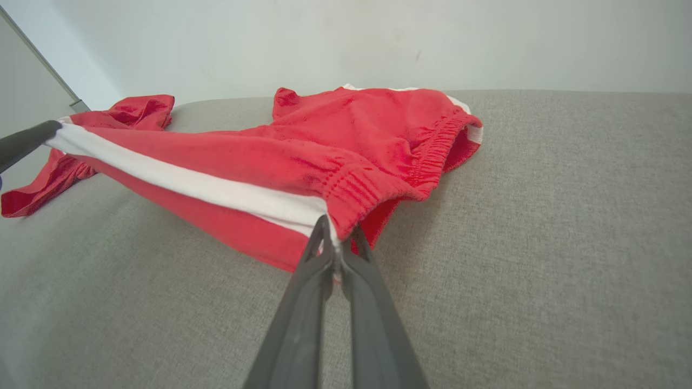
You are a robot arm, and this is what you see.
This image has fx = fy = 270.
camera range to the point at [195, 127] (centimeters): 42.8
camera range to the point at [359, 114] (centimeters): 29.9
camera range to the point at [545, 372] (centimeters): 11.6
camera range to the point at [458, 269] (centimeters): 15.6
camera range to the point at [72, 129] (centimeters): 22.3
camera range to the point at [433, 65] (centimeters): 46.6
